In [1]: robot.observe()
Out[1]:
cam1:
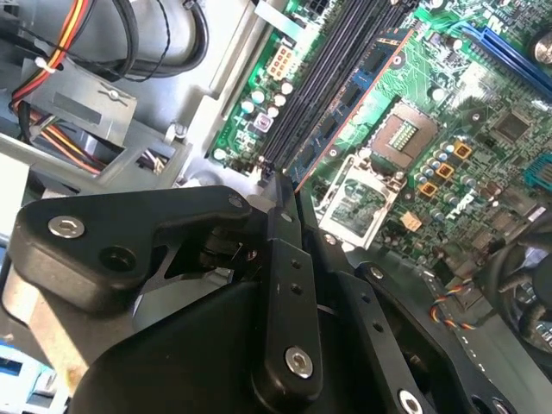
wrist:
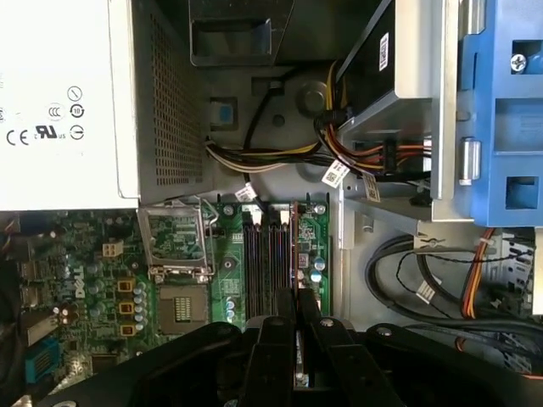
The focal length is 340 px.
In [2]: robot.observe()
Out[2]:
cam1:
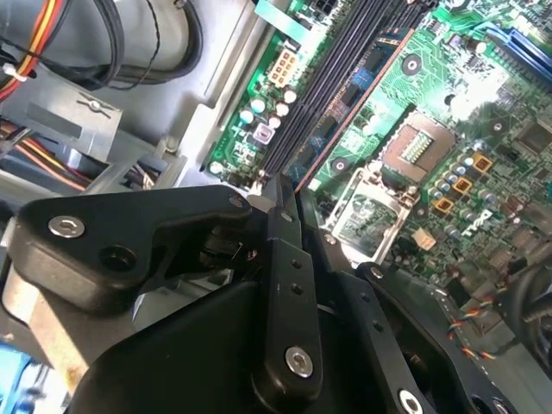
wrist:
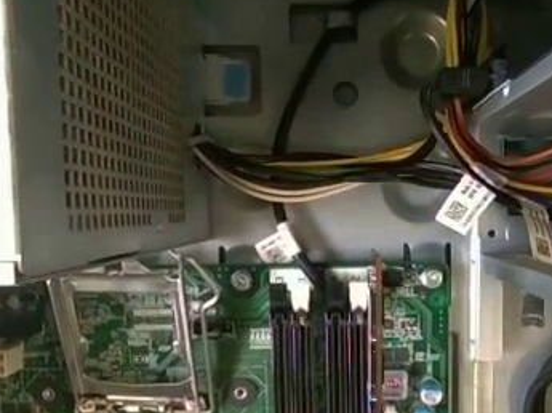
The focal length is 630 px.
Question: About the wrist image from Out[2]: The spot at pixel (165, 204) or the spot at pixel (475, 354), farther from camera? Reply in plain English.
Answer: The spot at pixel (475, 354) sits farther back.

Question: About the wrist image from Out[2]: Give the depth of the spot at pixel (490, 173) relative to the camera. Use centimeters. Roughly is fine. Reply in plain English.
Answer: 20 centimeters.

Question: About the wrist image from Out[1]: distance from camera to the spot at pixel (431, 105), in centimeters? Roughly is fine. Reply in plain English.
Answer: I'd say 13 centimeters.

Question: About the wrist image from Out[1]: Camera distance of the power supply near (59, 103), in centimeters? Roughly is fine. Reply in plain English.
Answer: It's roughly 12 centimeters from the lens.

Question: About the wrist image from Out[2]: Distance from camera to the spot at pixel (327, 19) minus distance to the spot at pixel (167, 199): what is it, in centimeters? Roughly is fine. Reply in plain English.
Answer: Around 6 centimeters deeper.

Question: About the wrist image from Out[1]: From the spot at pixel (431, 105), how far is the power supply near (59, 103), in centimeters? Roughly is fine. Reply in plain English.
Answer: Roughly 14 centimeters.

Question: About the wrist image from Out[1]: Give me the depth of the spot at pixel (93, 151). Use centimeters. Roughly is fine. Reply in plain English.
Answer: Close to 12 centimeters.

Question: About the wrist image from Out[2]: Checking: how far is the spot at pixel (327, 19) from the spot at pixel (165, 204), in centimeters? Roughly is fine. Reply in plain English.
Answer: Looks like 10 centimeters.

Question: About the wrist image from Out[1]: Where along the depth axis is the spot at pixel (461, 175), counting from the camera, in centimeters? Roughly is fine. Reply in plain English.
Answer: About 12 centimeters from the camera.

